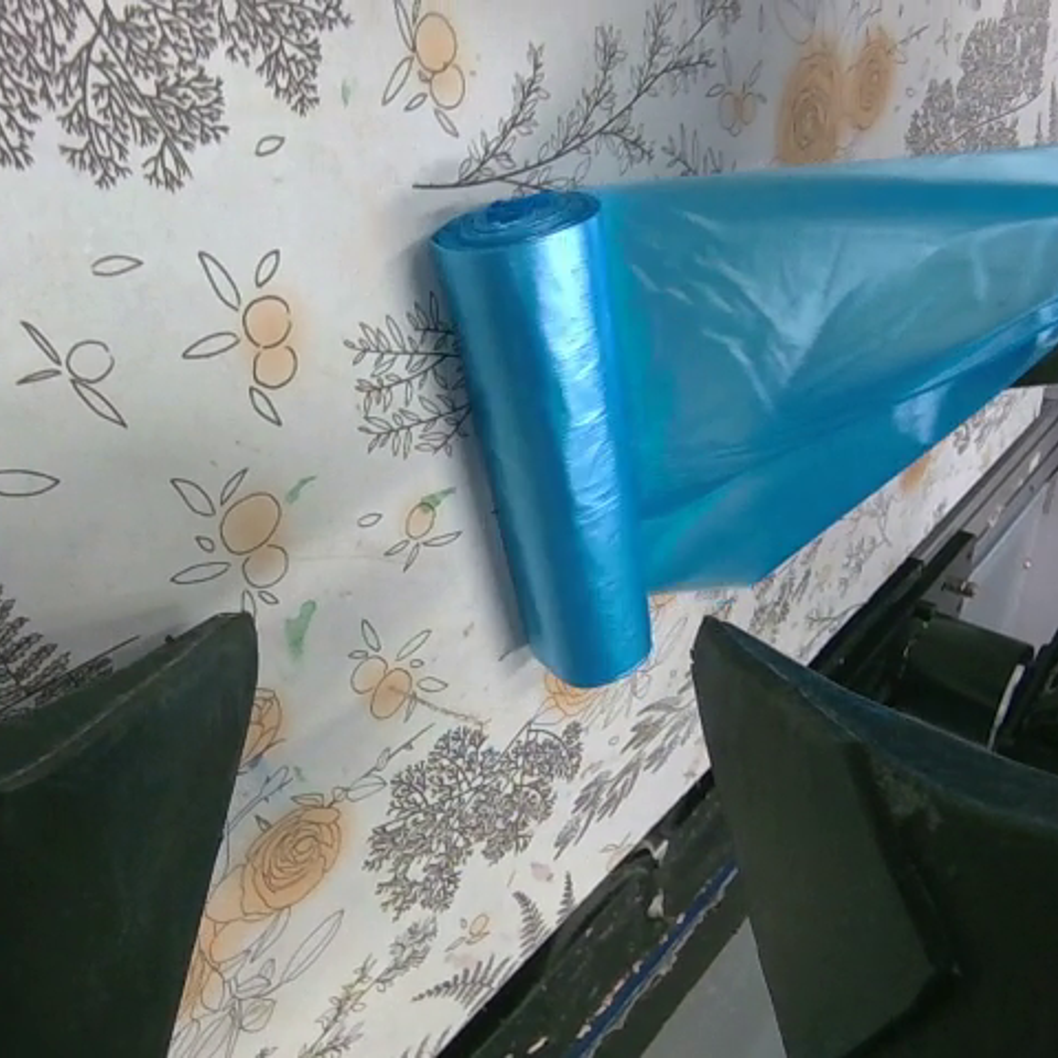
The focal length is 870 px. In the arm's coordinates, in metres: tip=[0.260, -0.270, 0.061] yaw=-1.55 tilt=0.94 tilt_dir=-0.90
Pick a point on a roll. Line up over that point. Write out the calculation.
Roll: at (556, 430)
Going straight down, the gripper lands at: (324, 574)
Gap right in the image ~ 0.040 m
Gap up in the image ~ 0.027 m
Image right, in the arm's axes = (cos(yaw), sin(yaw)) = (cos(-1.55), sin(-1.55)) = (0.021, -1.000)
Image up, in the arm's axes = (-sin(yaw), cos(yaw)) = (1.000, 0.021)
Move = gap right * image right + gap up * image up = 0.040 * (0.021, -1.000) + 0.027 * (1.000, 0.021) = (0.028, -0.039) m
Goal = tip + move = (0.260, -0.270) + (0.028, -0.039) = (0.288, -0.309) m
Distance to move = sqrt(0.028**2 + (-0.039)**2) = 0.048 m
Lined up to begin with (within 0.02 m)? 0.048 >= 0.02, so no
